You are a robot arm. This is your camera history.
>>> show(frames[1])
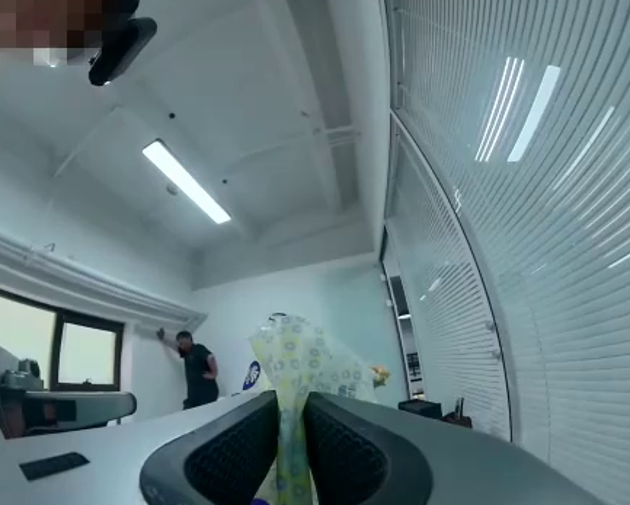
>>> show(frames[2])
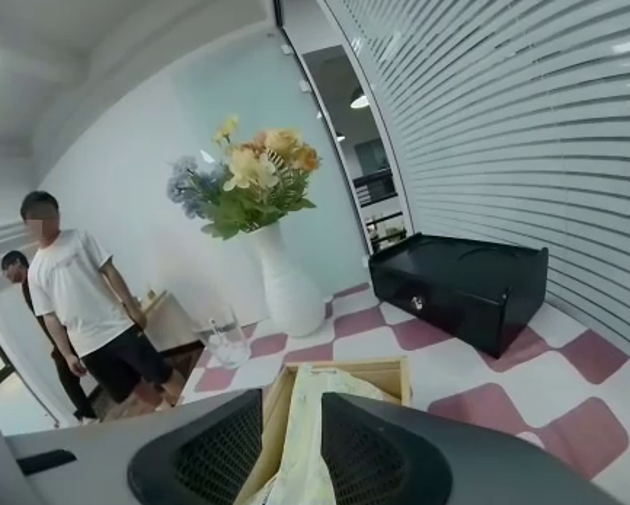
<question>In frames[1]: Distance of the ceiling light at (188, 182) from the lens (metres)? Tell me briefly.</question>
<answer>Somewhere near 1.93 m.</answer>
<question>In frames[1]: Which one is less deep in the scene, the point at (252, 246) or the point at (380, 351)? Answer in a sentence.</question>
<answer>Pretty sure it's the point at (380, 351).</answer>
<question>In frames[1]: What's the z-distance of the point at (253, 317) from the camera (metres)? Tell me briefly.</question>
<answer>Somewhere near 3.01 m.</answer>
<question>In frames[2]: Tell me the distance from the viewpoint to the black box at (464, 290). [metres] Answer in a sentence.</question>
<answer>It's about 0.23 m away.</answer>
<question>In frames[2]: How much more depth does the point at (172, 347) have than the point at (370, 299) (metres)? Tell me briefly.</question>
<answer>1.47 m behind.</answer>
